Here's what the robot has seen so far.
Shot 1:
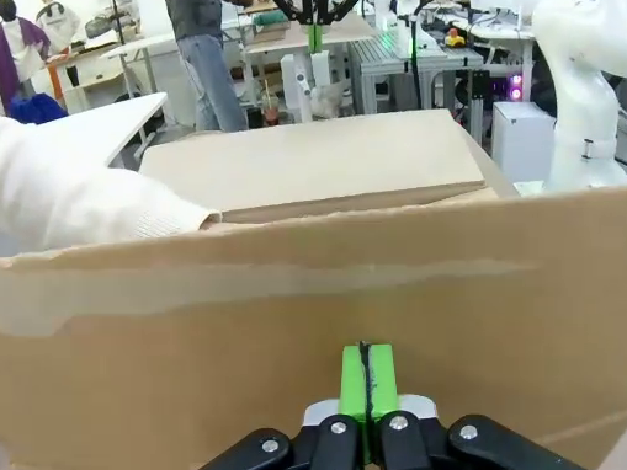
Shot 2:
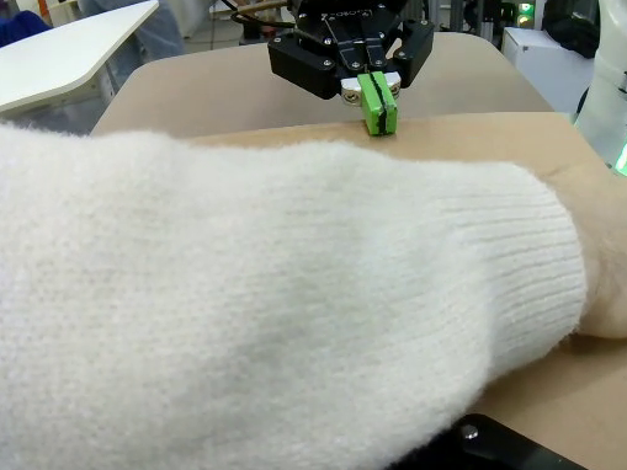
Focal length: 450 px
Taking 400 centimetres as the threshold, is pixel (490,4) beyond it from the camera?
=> no
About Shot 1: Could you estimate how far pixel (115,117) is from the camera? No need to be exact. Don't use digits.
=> one hundred seventeen centimetres
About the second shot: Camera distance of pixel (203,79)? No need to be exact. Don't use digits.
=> sixty-one centimetres
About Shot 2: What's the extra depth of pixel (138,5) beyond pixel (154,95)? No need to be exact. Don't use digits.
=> fifty-one centimetres
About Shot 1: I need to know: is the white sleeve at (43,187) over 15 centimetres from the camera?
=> yes
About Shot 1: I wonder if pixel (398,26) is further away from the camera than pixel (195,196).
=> yes
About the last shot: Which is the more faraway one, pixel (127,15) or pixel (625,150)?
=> pixel (127,15)
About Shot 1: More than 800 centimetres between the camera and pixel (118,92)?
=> no
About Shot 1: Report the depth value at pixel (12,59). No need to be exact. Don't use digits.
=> three hundred twelve centimetres
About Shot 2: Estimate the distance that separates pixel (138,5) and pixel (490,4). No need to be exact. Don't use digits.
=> one hundred fifty-five centimetres
